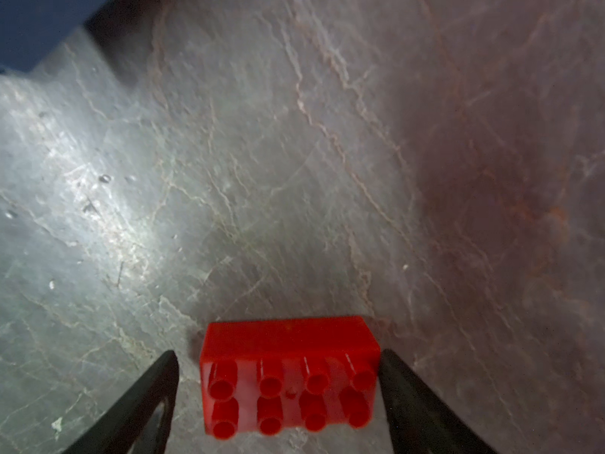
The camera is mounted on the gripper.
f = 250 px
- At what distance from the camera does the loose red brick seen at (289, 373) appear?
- 0.090 m
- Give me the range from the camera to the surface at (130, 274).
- 0.089 m
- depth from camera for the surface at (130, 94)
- 0.074 m
